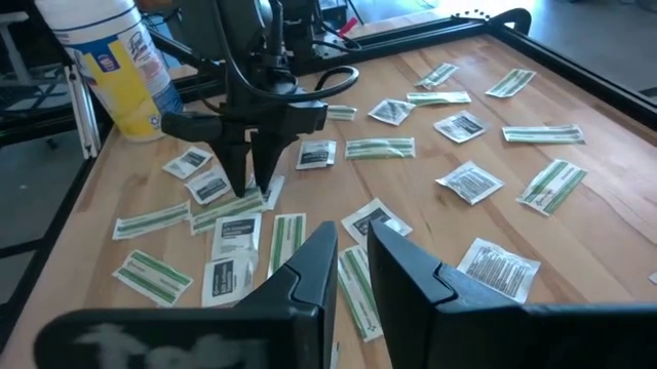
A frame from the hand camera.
Question: Because of the strip, which side of the frame is the safe lane, left or right?
Answer: left

Question: If the strip slid sideways at a constant speed, which way, left or right, would get it out of the photo sooner?
Answer: right

